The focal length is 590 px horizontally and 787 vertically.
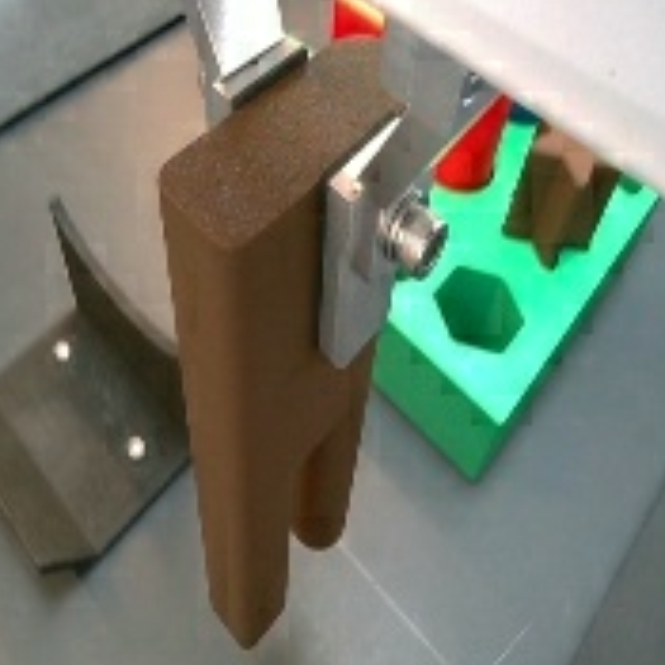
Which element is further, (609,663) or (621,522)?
(621,522)

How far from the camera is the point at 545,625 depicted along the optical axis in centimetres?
32.2

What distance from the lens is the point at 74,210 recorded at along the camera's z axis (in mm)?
437

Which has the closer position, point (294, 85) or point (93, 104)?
point (294, 85)

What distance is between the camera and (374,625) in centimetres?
31.2

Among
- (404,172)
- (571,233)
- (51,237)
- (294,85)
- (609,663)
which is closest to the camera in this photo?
(404,172)

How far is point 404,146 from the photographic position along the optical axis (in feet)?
0.38

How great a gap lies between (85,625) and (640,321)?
0.39 metres

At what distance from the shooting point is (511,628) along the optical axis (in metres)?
0.32

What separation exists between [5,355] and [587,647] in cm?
36.7

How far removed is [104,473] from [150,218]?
0.17m

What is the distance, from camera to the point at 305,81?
0.14m

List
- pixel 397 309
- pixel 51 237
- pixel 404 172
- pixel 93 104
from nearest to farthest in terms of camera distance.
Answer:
pixel 404 172 < pixel 397 309 < pixel 51 237 < pixel 93 104

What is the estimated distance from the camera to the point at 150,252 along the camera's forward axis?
0.42 meters

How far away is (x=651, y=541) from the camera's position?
13.33 inches

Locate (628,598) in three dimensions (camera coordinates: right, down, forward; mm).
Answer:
(155, 105, 318)

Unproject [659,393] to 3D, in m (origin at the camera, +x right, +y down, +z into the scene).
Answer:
(0.215, 0.031, 0.409)

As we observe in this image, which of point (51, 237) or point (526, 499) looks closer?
point (526, 499)

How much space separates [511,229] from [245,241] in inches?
12.16

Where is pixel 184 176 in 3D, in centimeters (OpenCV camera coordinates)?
(-3.0, -2.3, 11.9)

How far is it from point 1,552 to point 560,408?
34.5 centimetres

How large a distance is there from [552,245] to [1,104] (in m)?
0.42

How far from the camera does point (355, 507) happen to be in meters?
0.34
